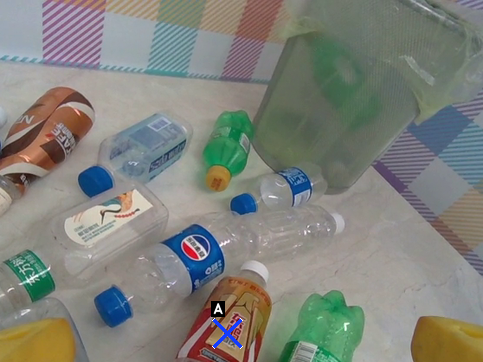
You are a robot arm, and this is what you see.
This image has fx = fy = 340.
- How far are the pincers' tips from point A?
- about 179mm
